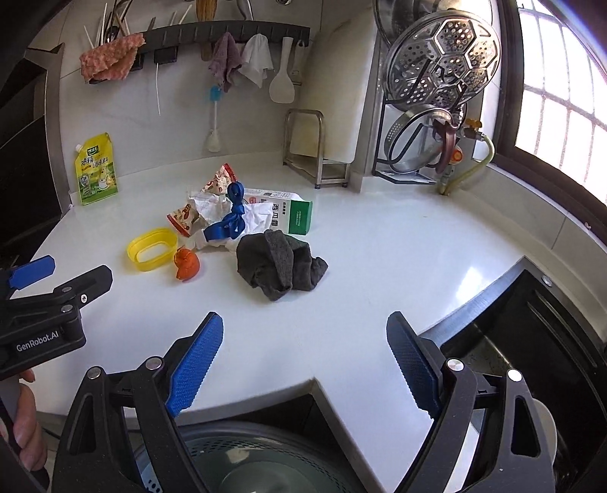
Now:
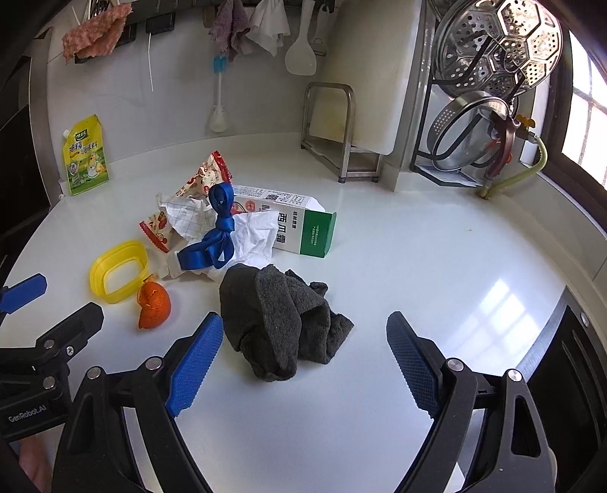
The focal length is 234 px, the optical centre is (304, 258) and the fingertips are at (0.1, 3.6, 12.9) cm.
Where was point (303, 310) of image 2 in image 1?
[294, 248]
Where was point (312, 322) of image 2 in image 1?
[299, 260]
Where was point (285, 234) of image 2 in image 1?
[277, 219]
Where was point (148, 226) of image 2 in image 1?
[173, 218]
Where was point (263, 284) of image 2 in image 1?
[269, 234]
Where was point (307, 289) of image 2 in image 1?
[296, 240]
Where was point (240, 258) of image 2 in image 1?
[247, 233]
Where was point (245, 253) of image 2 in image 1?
[251, 230]
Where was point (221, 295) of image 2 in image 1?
[237, 253]
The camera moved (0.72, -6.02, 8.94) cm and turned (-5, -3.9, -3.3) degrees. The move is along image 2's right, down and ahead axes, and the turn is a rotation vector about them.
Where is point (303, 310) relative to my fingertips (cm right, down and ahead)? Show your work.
Match in image 1: (294, 248)
Lens distortion: small
Without the rotation = (294, 248) rotated by (5, 3.9, 3.3) degrees = (311, 227)
Parallax in y = 227 − 310 = -83 px
Pixels from centre = 227 − 258 = -31 px
Depth = (focal length × move down − pixels from centre × move ahead) ÷ parallax = (234 × (-6.02) − (-31) × 8.94) ÷ (-83) = (-1408.68 − (-277.14)) ÷ (-83) = -1131.54 ÷ (-83) = 13.6 cm
Right of the camera = (x − centre x) × depth ÷ focal length = (303 − 304) × 13.6 ÷ 234 = -0.1 cm
Down from the camera = (y − centre y) × depth ÷ focal length = (310 − 258) × 13.6 ÷ 234 = 3.0 cm
Offset = (right, down, depth) − fingertips = (-0.1, 3.0, 13.6) − (0.1, 3.6, 12.9) = (-0.2, -0.6, 0.7) cm
Between the fingers? maybe
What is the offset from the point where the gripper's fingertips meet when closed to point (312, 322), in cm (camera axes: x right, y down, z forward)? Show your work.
Match in image 1: (299, 260)
Lens distortion: small
Without the rotation = (299, 260) rotated by (5, 3.9, 3.3) degrees = (315, 240)
Parallax in y = 240 − 322 = -82 px
Pixels from centre = 240 − 258 = -18 px
Depth = (focal length × move down − pixels from centre × move ahead) ÷ parallax = (234 × (-6.02) − (-18) × 8.94) ÷ (-82) = (-1408.68 − (-160.92)) ÷ (-82) = -1247.76 ÷ (-82) = 15.2 cm
Right of the camera = (x − centre x) × depth ÷ focal length = (312 − 304) × 15.2 ÷ 234 = 0.5 cm
Down from the camera = (y − centre y) × depth ÷ focal length = (322 − 258) × 15.2 ÷ 234 = 4.2 cm
Offset = (right, down, depth) − fingertips = (0.5, 4.2, 15.2) − (0.1, 3.6, 12.9) = (0.4, 0.6, 2.3) cm
Between the fingers? no
